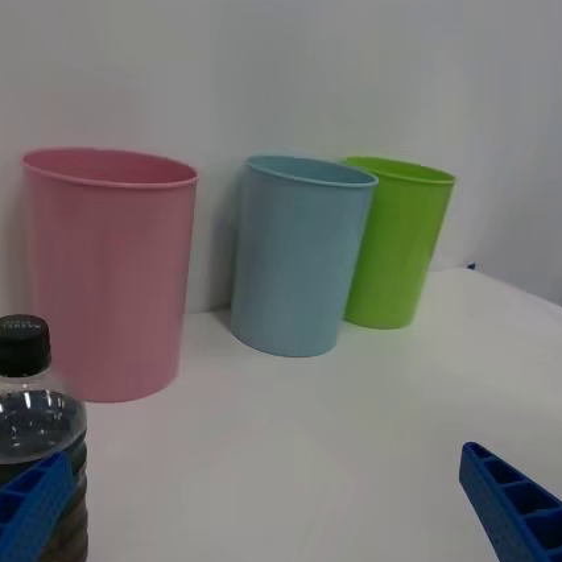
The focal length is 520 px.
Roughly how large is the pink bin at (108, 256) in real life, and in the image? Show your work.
True size ≈ 26.3 cm
Opposite edges: (92, 400), (111, 150)
Size in the image = √((111 - 92)² + (400 - 150)²) = 251 px
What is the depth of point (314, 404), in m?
0.567
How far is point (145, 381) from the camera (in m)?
0.533
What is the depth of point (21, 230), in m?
0.544
